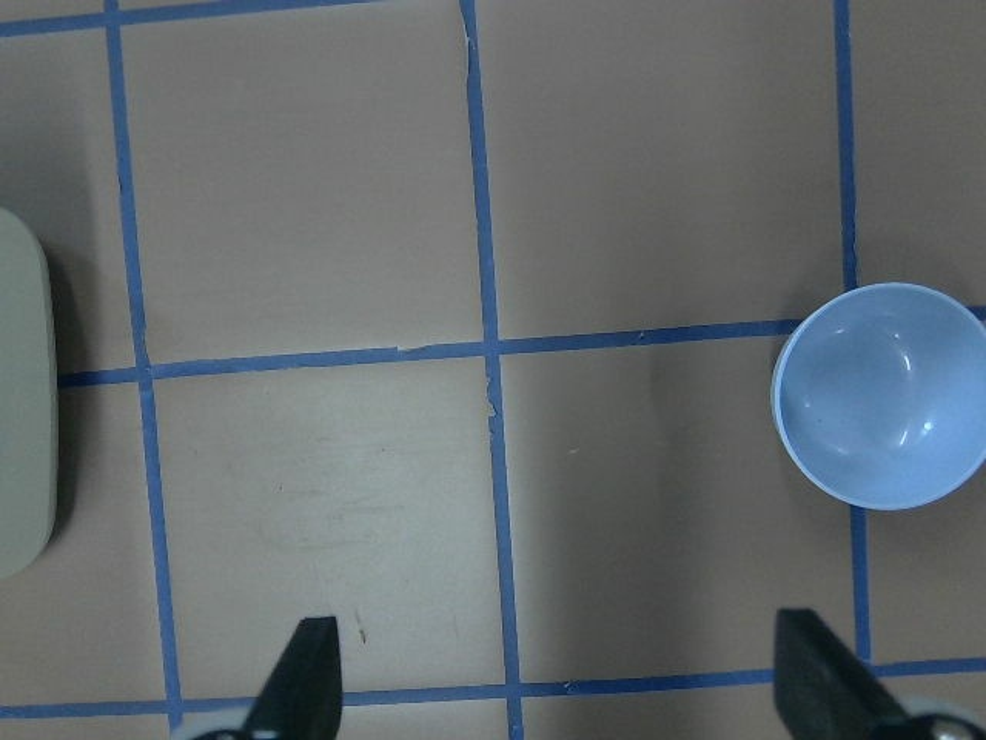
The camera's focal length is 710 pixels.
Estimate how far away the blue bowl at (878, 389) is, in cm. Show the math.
True size ≈ 13.3 cm
Edge pixels: (878, 284), (878, 507)
Size in pixels = 507 − 284 = 223 px
Distance from the camera = focal length × true size ÷ size in pixels = 710 × 13.3 ÷ 223 = 42.3 cm
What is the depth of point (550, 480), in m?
0.487
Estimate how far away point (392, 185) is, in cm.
47.9
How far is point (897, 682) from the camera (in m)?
0.488
